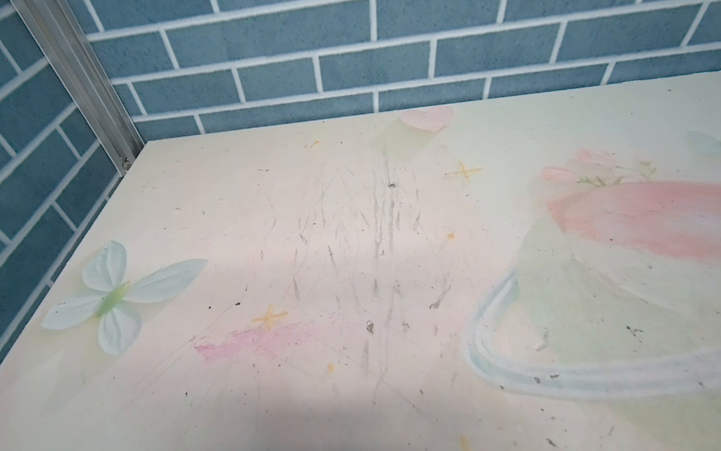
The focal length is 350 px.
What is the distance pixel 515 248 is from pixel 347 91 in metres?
0.270

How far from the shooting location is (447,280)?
226mm

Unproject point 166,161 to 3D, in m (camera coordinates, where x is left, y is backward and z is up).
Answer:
(0.207, -0.369, 0.061)

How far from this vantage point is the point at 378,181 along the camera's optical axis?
311mm

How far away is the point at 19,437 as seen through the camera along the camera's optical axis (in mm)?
170

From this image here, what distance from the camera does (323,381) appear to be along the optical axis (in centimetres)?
18.1

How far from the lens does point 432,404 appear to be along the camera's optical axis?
0.554 feet

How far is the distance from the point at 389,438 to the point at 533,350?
9.1 cm

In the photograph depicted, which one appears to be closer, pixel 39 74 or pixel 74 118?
pixel 39 74

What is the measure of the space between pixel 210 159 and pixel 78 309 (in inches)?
7.16

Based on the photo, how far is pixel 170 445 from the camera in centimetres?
16.1

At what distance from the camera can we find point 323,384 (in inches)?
7.09

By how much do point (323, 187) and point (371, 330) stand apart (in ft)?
0.479

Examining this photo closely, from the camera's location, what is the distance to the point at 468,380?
0.177 meters

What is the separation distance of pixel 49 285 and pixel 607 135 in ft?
1.708

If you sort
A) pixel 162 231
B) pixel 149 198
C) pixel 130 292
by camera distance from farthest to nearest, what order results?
1. pixel 149 198
2. pixel 162 231
3. pixel 130 292

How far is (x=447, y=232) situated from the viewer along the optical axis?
10.12 inches

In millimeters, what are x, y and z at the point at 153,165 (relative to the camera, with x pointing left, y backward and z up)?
(220, -367, 57)

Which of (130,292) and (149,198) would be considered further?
(149,198)

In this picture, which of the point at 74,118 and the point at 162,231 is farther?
the point at 74,118

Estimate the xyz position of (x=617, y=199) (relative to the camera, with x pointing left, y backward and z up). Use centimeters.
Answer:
(-18.4, -26.9, 1.5)

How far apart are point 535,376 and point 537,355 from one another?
1.2 cm

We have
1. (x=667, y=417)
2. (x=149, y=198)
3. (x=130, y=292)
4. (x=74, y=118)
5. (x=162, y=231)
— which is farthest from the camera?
(x=74, y=118)
